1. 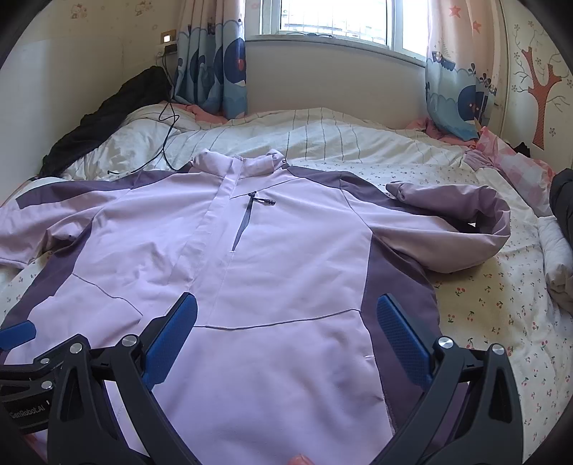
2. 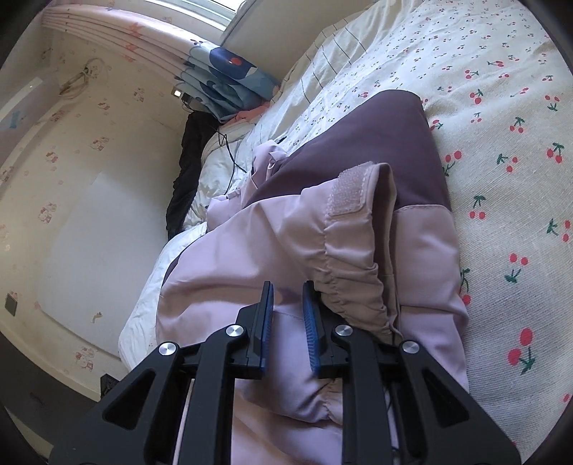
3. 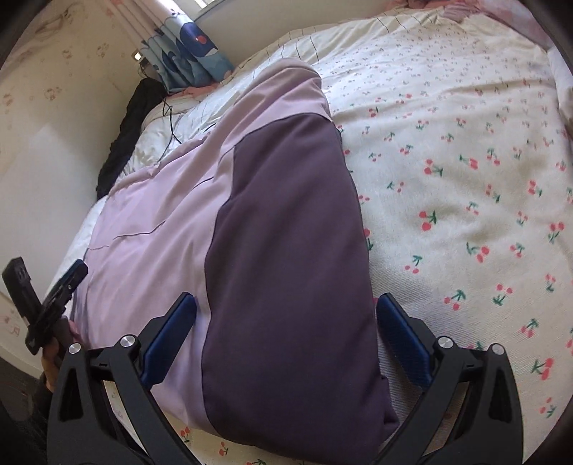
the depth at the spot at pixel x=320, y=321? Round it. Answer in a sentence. The spot at pixel x=320, y=321 is at a depth of 8 cm.
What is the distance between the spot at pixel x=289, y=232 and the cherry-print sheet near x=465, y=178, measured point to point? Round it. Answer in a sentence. The straight-line distance between the spot at pixel x=289, y=232 and the cherry-print sheet near x=465, y=178 is 13 cm.
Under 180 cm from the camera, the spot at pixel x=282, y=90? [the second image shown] Yes
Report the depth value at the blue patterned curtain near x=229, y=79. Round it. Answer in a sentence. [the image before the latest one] Looking through the camera, the blue patterned curtain near x=229, y=79 is about 75 cm away.
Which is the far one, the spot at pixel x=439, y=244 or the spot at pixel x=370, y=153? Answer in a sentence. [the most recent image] Of the two, the spot at pixel x=439, y=244 and the spot at pixel x=370, y=153, the farther is the spot at pixel x=370, y=153.
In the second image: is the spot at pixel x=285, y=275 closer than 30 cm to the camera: Yes
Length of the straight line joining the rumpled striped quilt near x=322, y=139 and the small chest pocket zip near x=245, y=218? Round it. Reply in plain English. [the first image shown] Straight-line distance, the rumpled striped quilt near x=322, y=139 to the small chest pocket zip near x=245, y=218: 49 cm.
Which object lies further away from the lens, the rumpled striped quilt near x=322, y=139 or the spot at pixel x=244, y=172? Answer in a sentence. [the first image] Of the rumpled striped quilt near x=322, y=139 and the spot at pixel x=244, y=172, the one farther from the camera is the rumpled striped quilt near x=322, y=139.
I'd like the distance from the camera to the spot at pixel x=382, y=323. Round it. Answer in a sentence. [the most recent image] The camera is separated from the spot at pixel x=382, y=323 by 9 cm.
